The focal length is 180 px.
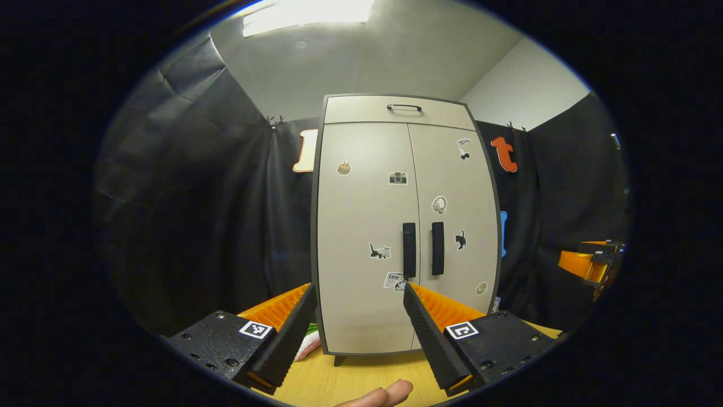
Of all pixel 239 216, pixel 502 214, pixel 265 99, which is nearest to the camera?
pixel 239 216

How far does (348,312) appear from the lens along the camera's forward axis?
0.379 metres

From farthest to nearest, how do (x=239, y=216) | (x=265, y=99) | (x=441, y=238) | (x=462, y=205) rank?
(x=265, y=99) → (x=239, y=216) → (x=462, y=205) → (x=441, y=238)

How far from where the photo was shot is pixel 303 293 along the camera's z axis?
4.99 inches

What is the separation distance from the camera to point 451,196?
17.03 inches

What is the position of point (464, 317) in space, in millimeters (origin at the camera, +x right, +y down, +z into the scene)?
(62, 77, 77)

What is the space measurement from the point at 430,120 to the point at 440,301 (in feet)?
1.852

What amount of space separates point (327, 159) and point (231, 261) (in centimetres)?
62.0

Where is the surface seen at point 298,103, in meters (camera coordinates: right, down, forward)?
(-0.828, -1.540, 1.898)

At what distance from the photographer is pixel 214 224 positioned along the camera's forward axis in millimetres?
504

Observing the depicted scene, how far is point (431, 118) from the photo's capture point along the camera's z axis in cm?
48.6

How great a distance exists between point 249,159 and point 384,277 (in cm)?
85.4

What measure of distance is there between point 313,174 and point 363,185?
0.438 ft

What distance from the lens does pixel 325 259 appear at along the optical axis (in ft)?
1.330

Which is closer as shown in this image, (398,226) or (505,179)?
(398,226)

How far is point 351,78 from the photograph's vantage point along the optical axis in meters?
1.597

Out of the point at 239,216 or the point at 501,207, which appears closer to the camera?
the point at 239,216

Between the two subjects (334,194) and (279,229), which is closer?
(334,194)

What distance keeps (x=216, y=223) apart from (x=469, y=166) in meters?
0.884

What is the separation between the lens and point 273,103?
1820 millimetres

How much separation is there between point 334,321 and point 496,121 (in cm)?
207.9

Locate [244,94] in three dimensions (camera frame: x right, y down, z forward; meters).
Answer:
(-0.565, -0.615, 0.569)

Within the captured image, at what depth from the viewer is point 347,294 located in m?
0.389
